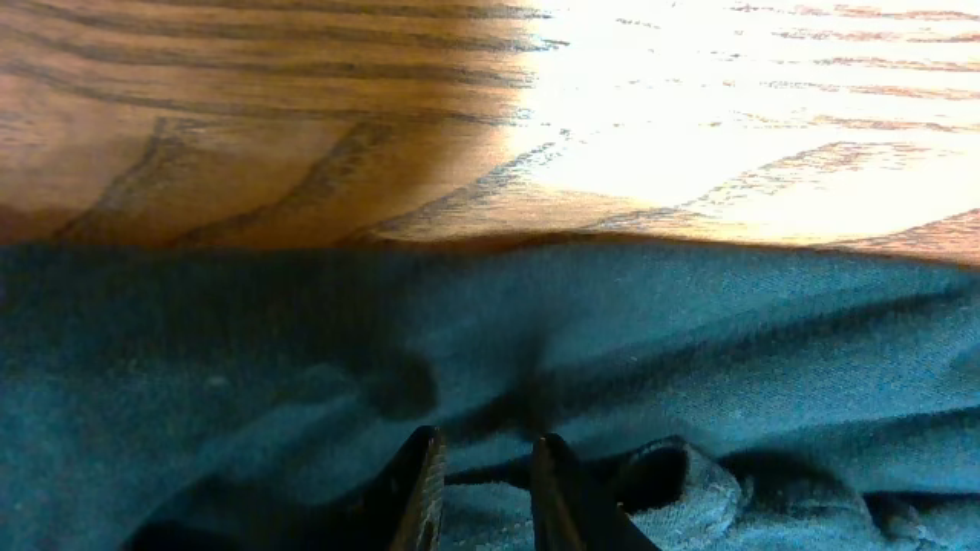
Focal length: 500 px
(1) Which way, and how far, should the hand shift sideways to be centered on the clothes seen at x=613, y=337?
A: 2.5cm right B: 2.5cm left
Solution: A
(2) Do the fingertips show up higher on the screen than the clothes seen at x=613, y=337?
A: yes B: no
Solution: B
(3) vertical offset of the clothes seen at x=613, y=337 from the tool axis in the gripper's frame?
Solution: 1.8cm up
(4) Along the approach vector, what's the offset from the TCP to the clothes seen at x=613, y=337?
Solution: 1.2cm
